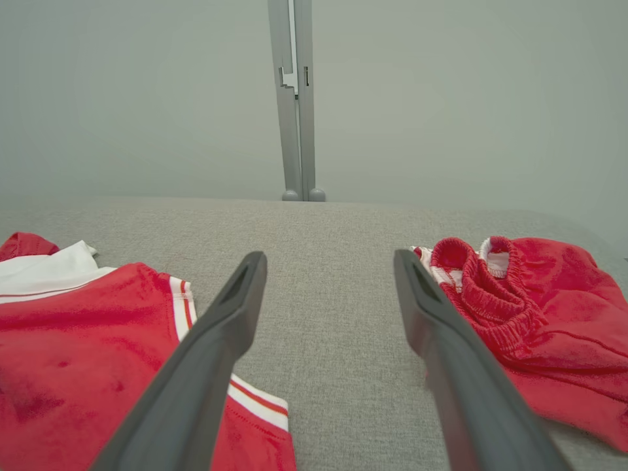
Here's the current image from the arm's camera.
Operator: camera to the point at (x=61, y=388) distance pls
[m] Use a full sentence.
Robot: From the viewpoint of this photo, the point at (x=61, y=388) is 0.18 metres away.
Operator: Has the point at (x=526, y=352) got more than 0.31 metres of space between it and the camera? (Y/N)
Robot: N
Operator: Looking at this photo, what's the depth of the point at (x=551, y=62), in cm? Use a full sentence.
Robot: Looking through the camera, the point at (x=551, y=62) is about 52 centimetres away.
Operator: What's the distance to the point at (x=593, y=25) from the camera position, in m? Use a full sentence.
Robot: The distance between the lens and the point at (x=593, y=25) is 0.48 metres.
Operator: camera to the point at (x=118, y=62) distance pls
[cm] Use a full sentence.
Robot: Looking through the camera, the point at (x=118, y=62) is about 57 centimetres away.
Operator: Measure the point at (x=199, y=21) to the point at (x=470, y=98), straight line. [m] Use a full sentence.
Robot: As the crow flies, the point at (x=199, y=21) to the point at (x=470, y=98) is 0.49 metres.
